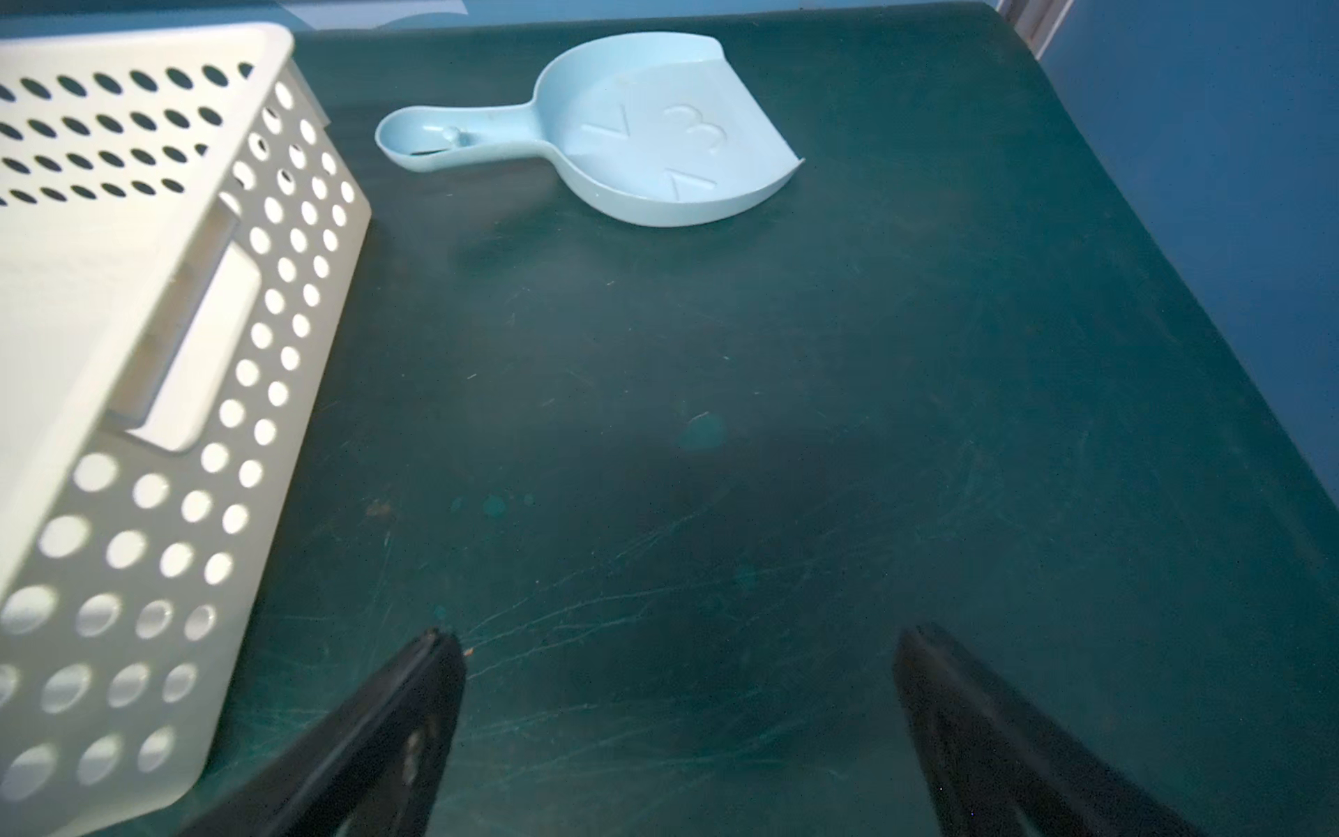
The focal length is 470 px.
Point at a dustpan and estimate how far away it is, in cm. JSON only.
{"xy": [674, 137], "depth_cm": 26.8}
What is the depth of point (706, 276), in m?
0.239
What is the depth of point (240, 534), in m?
0.157
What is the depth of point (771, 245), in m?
0.248
